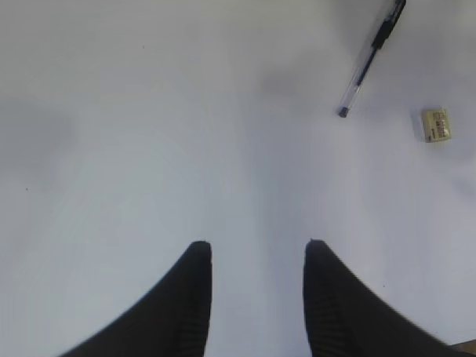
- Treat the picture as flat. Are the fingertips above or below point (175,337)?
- Above
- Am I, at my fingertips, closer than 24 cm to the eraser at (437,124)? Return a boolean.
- False
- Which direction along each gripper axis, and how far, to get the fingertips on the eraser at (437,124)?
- Right by 18.6 cm; down by 2.9 cm; forward by 28.7 cm
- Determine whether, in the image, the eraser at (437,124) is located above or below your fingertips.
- Above
